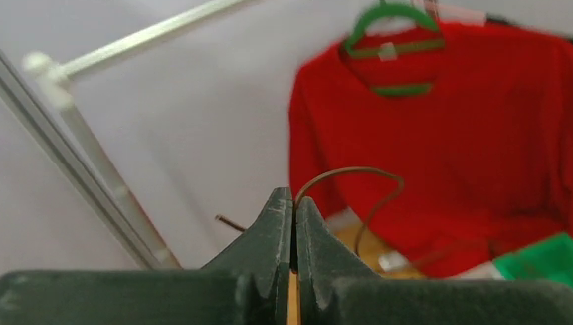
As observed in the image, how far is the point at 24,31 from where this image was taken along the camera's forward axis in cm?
61.9

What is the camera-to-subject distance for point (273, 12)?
26.14 inches

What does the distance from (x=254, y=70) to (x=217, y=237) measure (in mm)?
361

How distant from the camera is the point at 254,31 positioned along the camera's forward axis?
67.4 centimetres

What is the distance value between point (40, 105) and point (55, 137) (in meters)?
0.054

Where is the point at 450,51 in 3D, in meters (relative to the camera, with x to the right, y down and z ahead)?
(0.202, -0.137, 0.519)

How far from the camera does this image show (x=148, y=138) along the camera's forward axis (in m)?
0.739

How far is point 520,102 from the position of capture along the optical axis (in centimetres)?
51.5

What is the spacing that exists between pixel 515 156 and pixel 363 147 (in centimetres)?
23.2

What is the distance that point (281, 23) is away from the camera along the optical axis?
0.675 m

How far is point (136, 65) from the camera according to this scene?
0.668m

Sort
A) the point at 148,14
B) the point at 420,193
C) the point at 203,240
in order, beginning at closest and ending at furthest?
the point at 148,14 → the point at 420,193 → the point at 203,240

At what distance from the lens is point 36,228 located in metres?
0.597

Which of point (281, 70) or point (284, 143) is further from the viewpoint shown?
point (284, 143)

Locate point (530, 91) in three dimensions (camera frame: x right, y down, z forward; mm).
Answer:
(290, -85, 498)

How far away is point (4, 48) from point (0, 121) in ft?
0.352

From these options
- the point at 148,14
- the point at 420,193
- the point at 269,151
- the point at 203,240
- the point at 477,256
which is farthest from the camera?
the point at 203,240

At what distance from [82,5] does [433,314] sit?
2.288ft

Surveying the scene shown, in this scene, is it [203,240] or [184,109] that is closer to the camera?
[184,109]

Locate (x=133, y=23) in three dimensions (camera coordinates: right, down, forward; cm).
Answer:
(-22.8, -20.8, 63.9)

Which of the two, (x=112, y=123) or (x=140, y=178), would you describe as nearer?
(x=112, y=123)

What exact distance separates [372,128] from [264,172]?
0.238 m

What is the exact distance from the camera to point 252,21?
664mm
